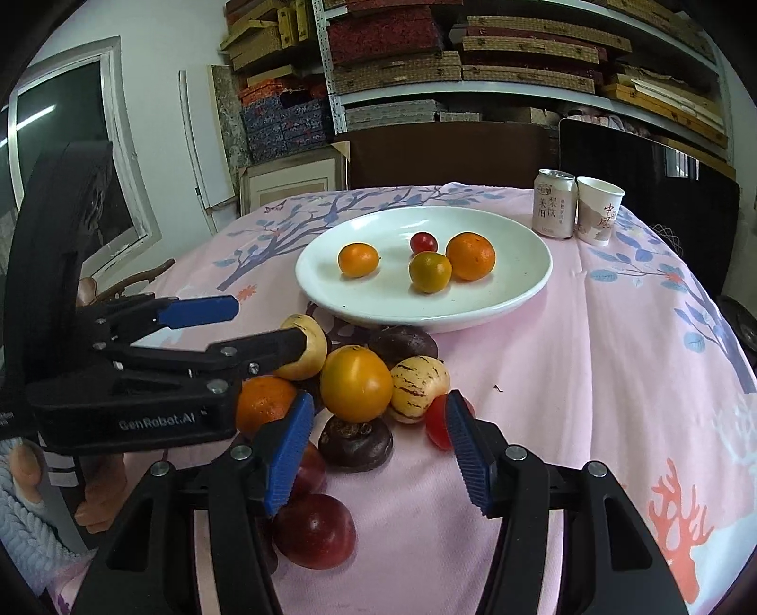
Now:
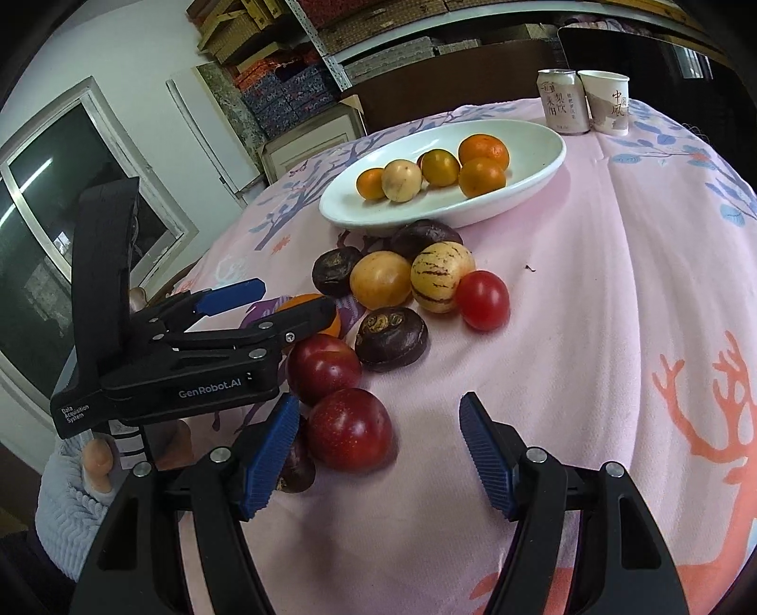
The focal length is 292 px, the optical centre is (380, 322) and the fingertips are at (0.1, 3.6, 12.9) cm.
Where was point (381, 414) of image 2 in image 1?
[348, 522]
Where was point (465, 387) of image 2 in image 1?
[426, 498]
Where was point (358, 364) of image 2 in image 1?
[322, 464]
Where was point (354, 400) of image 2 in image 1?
[322, 506]
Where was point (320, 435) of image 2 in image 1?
[287, 533]
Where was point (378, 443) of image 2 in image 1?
[343, 546]
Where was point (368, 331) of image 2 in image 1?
[335, 432]
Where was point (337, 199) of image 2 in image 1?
[314, 265]
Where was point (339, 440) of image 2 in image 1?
[305, 540]
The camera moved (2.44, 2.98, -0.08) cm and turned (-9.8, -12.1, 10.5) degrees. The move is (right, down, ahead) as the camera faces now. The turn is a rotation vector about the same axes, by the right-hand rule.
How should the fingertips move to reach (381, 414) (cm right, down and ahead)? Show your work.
In image 1: (348, 522)
Lens distortion: significant, but it mostly cancels in the depth
Without the rotation = (348, 522) rotated by (9.8, 12.1, -10.5) degrees = (440, 454)
Parallax in x = 440 - 381 = 59 px
Pixels from centre = 440 - 380 = 60 px
Depth = (focal length · move right - pixels from centre · move ahead) / parallax = (292 · 2.44 - 60 · (-0.08)) / 59 = (712.48 - (-4.8)) / 59 = 717.28 / 59 = 12.2 cm
Right of the camera ≈ 0.1 cm
Down from the camera ≈ 4.0 cm
Offset = (right, down, depth) - fingertips = (0.1, 4.0, 12.2) - (0.1, 3.6, 12.9) = (0.0, 0.4, -0.7) cm
Between the fingers? yes
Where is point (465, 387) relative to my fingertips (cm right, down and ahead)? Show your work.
In image 1: (426, 498)
Lens distortion: too large to triangulate
Depth ≈ 13.5 cm
Right of the camera ≈ 4.1 cm
Down from the camera ≈ 3.1 cm
Offset = (right, down, depth) - fingertips = (4.1, 3.1, 13.5) - (0.1, 3.6, 12.9) = (4.0, -0.5, 0.6) cm
Between the fingers? maybe
